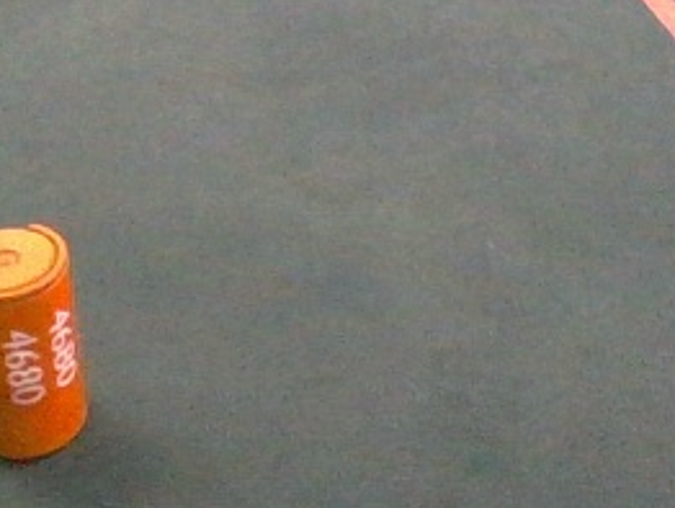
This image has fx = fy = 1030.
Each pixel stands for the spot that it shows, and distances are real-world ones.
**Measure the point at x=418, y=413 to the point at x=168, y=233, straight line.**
7.0 inches

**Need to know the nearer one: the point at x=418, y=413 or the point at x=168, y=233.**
the point at x=418, y=413

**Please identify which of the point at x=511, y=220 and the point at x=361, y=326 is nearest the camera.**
the point at x=361, y=326

